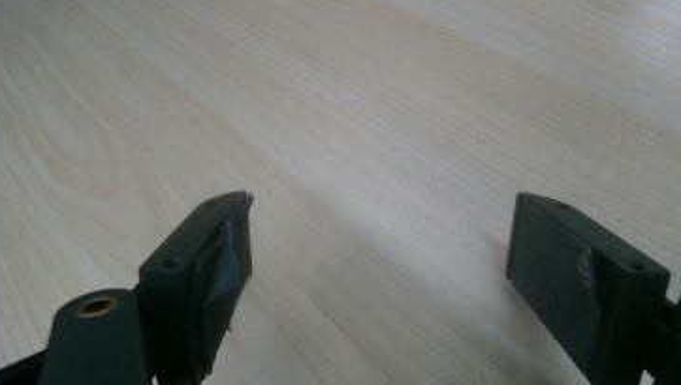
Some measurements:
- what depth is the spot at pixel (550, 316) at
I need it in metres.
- 0.082 metres
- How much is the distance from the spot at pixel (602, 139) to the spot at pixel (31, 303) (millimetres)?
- 195 millimetres
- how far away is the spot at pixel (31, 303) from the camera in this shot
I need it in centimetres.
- 14.0 centimetres
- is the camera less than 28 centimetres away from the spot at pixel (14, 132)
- yes
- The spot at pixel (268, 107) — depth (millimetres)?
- 155 millimetres
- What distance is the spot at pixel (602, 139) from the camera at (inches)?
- 4.8 inches
